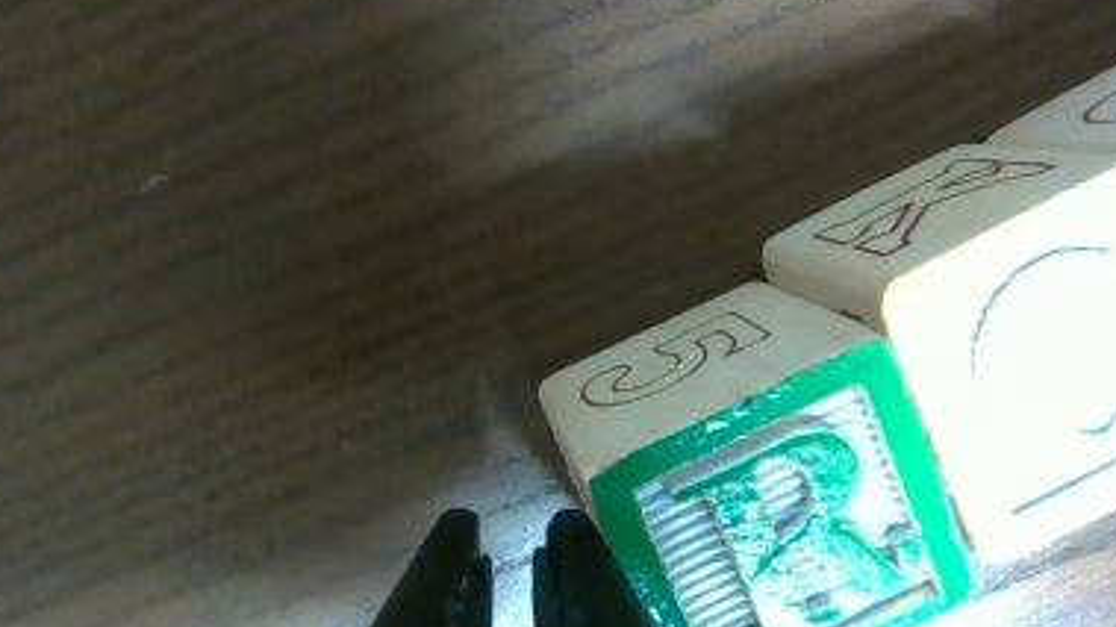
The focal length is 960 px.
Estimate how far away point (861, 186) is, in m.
0.113
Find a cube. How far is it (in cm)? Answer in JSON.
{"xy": [1017, 260], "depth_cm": 8.3}
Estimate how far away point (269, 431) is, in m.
0.109
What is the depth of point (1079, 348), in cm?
8.4
